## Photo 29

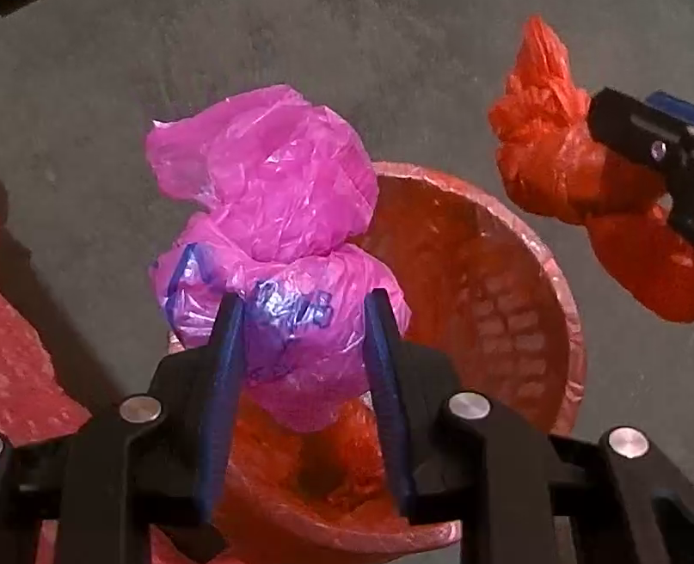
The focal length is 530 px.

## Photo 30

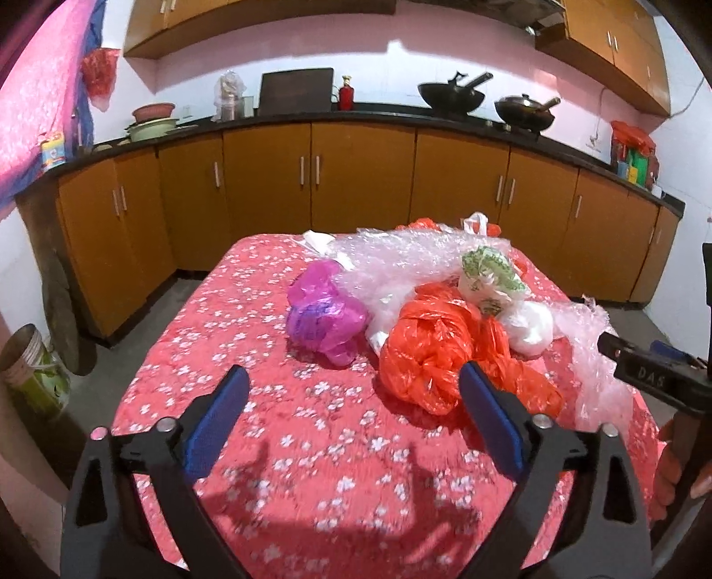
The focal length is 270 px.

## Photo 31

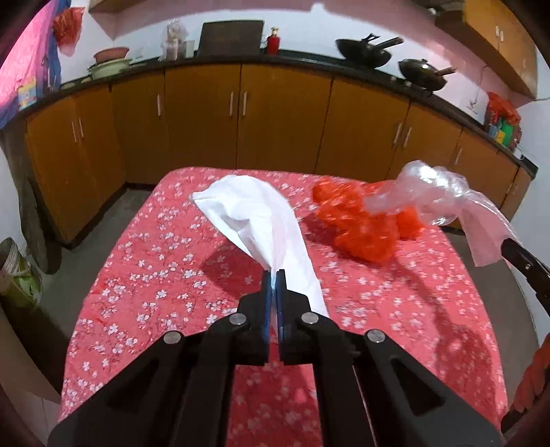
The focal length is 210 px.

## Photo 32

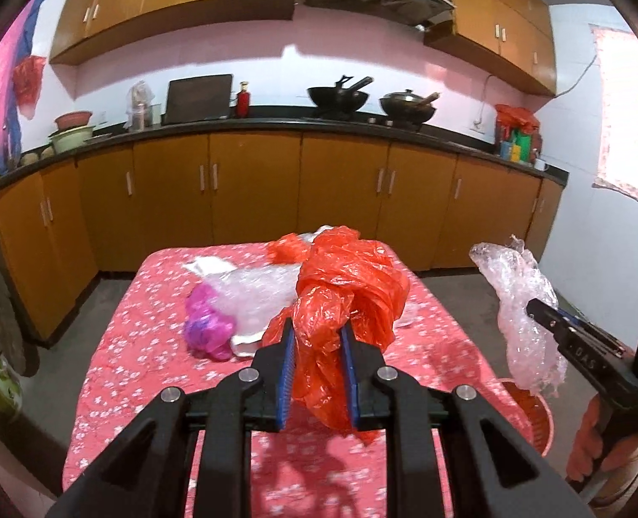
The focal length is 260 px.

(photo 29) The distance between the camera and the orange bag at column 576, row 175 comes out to seven inches.
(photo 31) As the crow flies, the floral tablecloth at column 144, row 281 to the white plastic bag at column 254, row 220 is six inches.
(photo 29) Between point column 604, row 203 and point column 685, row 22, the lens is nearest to point column 604, row 203.
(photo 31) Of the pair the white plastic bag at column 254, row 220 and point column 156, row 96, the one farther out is point column 156, row 96.
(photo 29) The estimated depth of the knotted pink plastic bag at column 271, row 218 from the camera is five inches.
